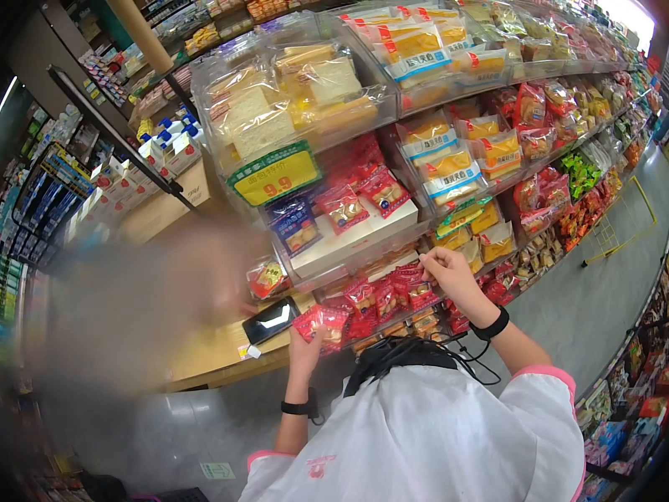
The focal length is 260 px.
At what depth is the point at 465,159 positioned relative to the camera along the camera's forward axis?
44.5 cm

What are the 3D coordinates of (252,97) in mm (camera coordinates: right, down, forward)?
(-137, -256, 362)

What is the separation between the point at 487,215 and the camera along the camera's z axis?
24.59 inches

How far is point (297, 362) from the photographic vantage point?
457 mm

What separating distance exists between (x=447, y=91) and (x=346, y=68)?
0.19 metres

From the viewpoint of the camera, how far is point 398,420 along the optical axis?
0.831ft

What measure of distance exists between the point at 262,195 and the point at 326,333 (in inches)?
12.03

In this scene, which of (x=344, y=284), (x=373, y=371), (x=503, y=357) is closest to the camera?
(x=503, y=357)

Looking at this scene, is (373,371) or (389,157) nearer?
(373,371)

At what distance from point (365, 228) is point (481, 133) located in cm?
35.2

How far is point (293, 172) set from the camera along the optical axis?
40.1cm

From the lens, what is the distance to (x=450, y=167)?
0.45 meters

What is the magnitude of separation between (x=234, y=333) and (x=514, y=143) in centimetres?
84.3

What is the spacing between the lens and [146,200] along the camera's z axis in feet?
1.99

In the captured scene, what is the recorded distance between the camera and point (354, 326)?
0.66 meters

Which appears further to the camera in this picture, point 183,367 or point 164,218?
point 183,367

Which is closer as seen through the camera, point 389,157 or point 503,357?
point 503,357

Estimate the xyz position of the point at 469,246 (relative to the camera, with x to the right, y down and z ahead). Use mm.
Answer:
(363, -8, 629)

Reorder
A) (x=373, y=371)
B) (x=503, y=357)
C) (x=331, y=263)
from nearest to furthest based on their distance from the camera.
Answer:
(x=503, y=357) < (x=373, y=371) < (x=331, y=263)

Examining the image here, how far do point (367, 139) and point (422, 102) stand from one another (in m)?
0.18

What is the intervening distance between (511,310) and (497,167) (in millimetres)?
1339

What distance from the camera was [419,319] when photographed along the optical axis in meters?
0.73

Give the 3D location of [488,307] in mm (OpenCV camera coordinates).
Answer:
(227, 85, 326)
